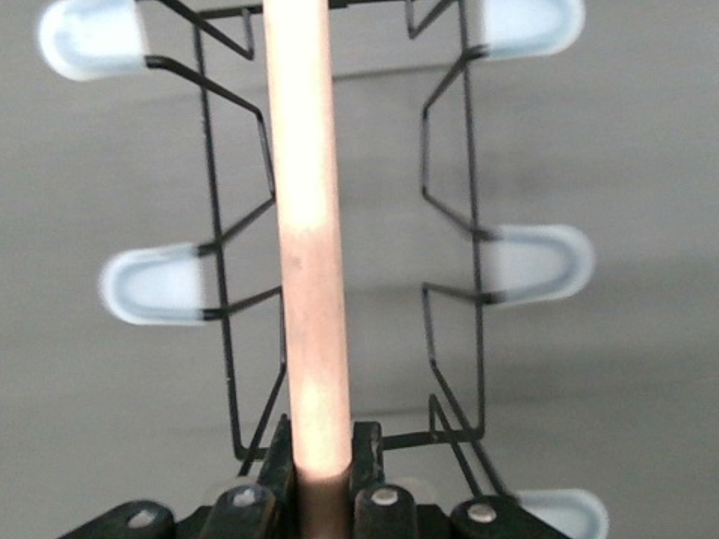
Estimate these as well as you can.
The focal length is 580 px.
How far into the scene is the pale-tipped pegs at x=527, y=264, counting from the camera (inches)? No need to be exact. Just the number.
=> 6
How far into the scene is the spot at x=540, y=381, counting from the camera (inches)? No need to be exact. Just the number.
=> 17
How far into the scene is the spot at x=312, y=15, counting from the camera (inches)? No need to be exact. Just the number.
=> 5
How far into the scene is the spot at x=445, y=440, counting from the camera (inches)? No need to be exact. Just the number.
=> 17
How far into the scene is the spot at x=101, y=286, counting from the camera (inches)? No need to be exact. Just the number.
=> 17
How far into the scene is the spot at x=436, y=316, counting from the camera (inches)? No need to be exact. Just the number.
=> 16
